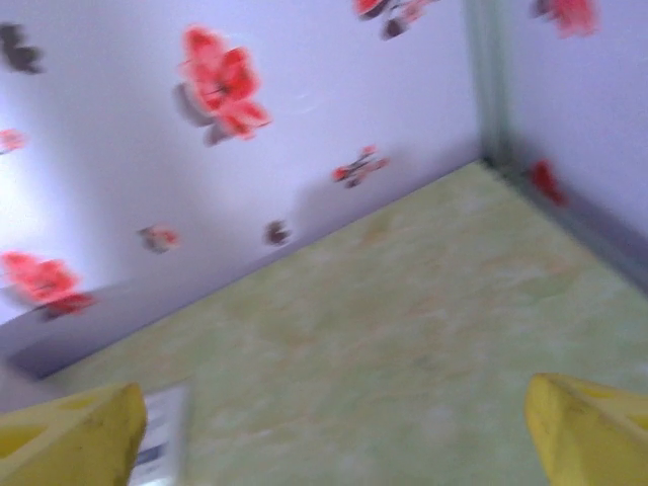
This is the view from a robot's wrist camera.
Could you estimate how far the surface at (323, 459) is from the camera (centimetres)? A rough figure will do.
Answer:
33 cm, roughly.
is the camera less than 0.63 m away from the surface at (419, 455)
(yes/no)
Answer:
Yes
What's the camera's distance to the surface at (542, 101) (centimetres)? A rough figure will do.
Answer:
42 cm from the camera.
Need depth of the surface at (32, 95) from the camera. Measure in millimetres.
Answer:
369 mm.
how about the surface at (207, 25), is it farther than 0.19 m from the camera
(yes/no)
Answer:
Yes
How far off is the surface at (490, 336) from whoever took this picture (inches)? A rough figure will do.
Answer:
The depth is 14 in.
